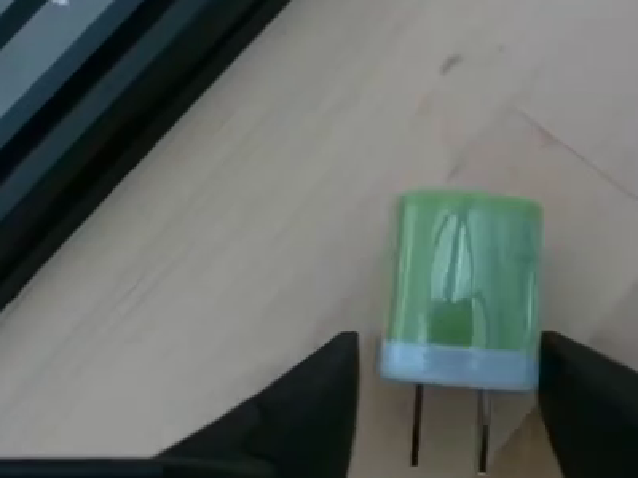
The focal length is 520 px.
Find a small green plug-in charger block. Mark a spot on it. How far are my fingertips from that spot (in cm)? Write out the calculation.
Where the fingertips would meet: at (444, 349), depth ≈ 11.0 cm
Small green plug-in charger block: at (464, 290), depth ≈ 9.2 cm
Forward = object depth − fingertip depth = 9.2 − 11.0 = -1.8 cm
Right of the fingertips ≈ 0.2 cm
Down from the fingertips ≈ -1.3 cm
Straight-line distance = √(forward² + right² + down²) = √((-1.8)² + 0.2² + (-1.3)²) = 2.2 cm
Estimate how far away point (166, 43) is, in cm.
12.1
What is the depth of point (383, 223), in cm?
12.2
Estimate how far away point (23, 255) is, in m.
0.126
